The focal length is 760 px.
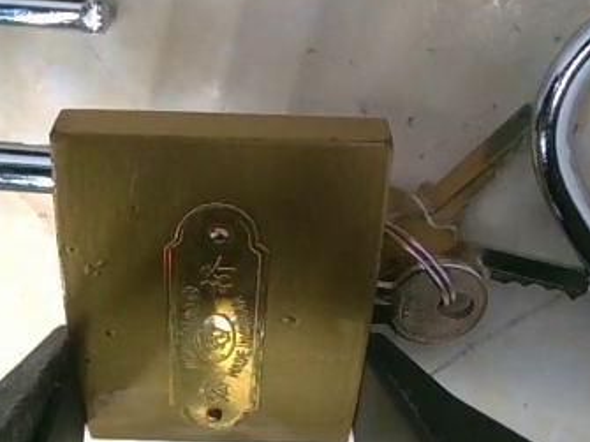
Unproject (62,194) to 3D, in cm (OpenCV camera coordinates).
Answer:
(-3.5, -0.4, 11.2)

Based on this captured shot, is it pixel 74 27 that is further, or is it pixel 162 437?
pixel 74 27

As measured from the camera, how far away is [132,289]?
0.12 meters

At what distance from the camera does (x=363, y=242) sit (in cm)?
11.6

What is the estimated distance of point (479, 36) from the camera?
0.413 ft

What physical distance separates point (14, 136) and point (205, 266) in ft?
0.28

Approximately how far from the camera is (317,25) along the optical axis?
137mm

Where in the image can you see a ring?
(416,249)

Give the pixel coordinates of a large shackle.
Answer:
(559,147)

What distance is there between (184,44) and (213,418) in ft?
0.24

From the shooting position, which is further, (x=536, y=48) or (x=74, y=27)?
(x=74, y=27)

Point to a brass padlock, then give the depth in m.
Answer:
(222, 277), 0.117 m

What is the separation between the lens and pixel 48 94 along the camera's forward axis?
16.9 cm

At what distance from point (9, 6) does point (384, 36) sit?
0.264ft

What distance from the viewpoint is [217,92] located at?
150mm

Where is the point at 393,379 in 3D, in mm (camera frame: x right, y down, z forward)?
(15, 24, 114)

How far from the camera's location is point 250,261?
116 mm

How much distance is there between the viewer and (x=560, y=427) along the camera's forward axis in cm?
13.9

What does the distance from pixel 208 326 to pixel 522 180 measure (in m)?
0.06
